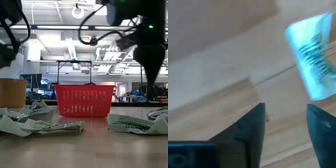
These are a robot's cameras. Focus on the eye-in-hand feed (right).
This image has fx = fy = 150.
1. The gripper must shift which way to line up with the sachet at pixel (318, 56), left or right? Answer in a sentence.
The side of the gripper that the sachet at pixel (318, 56) is on is the right.
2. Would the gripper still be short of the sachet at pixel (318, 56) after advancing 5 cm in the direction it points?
No.
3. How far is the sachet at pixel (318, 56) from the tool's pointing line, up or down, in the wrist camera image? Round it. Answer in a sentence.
Relative to where the jaws point in the wrist view, the sachet at pixel (318, 56) is 4 cm up.
